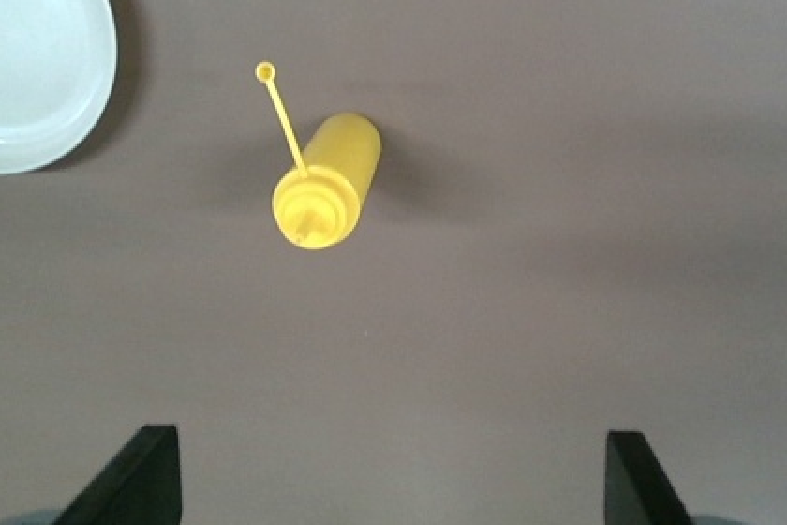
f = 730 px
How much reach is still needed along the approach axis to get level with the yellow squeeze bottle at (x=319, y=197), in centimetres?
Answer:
About 22.5 cm
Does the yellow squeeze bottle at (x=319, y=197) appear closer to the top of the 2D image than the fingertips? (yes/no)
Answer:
Yes
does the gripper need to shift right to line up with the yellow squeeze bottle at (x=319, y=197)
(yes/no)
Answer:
No
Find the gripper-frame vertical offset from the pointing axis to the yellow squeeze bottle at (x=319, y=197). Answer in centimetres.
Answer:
Up: 2.6 cm
